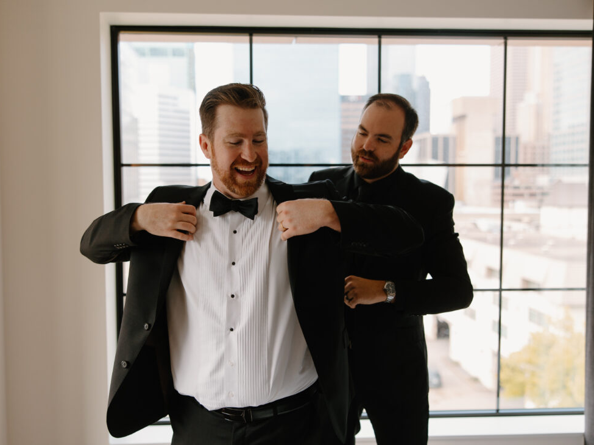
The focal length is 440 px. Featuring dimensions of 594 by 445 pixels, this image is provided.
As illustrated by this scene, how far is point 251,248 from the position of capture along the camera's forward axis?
58.0 inches

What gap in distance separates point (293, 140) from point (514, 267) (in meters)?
1.65

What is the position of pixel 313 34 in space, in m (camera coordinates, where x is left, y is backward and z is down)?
(-0.10, -2.65, -1.14)

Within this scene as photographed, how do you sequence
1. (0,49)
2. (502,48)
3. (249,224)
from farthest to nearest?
(502,48) > (0,49) > (249,224)

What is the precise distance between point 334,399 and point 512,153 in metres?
2.13

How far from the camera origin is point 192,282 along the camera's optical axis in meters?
1.47

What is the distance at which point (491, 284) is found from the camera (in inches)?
112

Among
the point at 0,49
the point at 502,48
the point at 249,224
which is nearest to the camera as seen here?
the point at 249,224

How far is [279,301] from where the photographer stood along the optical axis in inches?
57.5

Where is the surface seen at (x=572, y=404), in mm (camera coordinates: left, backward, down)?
(-1881, -2997, 1242)

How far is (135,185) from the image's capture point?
105 inches

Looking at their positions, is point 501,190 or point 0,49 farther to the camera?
point 501,190

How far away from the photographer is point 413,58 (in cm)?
272

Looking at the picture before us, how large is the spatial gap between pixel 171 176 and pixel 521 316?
2.44 m

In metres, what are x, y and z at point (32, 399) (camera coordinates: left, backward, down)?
(1.49, -2.45, 0.99)

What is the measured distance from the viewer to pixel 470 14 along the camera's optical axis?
2.47 metres

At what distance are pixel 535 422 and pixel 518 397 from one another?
0.17m

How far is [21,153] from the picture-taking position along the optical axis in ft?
7.74

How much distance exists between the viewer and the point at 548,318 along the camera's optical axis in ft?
9.63

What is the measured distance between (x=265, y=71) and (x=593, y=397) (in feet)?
8.97

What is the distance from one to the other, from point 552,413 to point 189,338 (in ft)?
8.86

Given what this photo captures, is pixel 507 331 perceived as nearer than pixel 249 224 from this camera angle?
No
